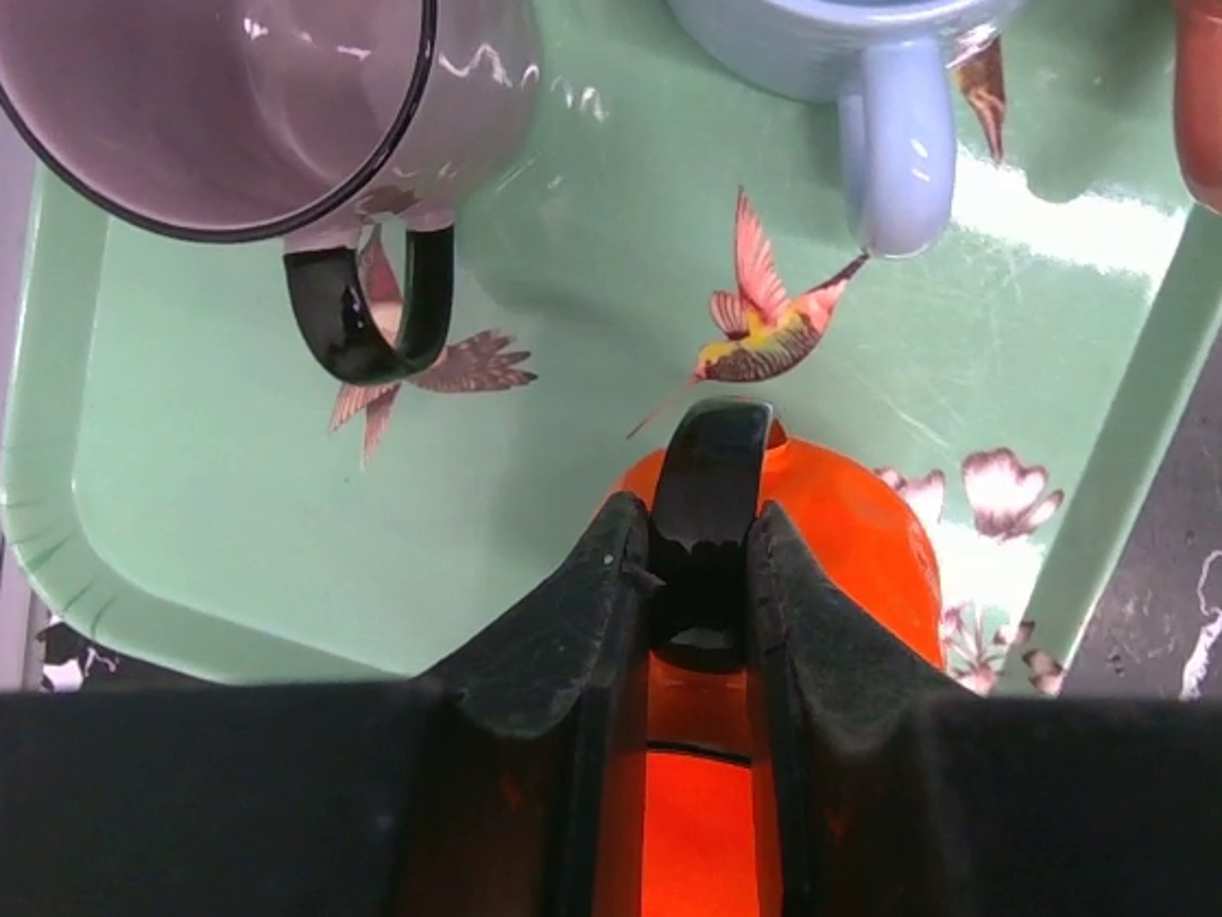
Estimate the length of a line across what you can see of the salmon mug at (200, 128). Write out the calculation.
Physical span ≈ 10.7 cm
Opposite edges: (16, 128), (526, 128)
Apparent span = 526 − 16 = 510 px
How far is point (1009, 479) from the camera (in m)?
0.264
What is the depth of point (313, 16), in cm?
24.6
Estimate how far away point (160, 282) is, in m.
0.269
